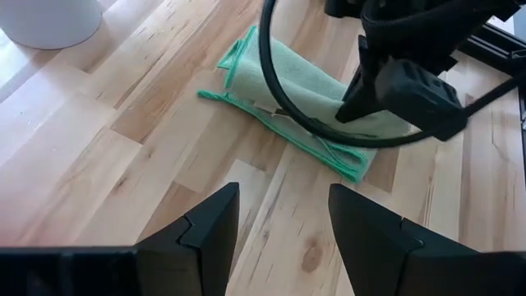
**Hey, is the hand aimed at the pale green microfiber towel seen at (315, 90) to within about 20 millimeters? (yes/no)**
No.

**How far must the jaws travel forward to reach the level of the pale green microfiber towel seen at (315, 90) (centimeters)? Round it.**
22 centimeters.

